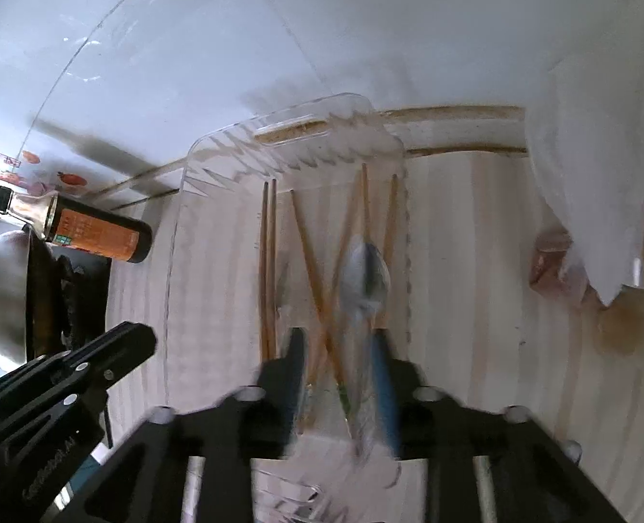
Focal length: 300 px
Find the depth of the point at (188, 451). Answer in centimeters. That's 6.4cm.
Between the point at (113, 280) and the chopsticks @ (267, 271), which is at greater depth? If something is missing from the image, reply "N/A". The point at (113, 280) is farther.
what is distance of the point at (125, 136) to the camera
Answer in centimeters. Roughly 25.2cm.
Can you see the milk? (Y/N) N
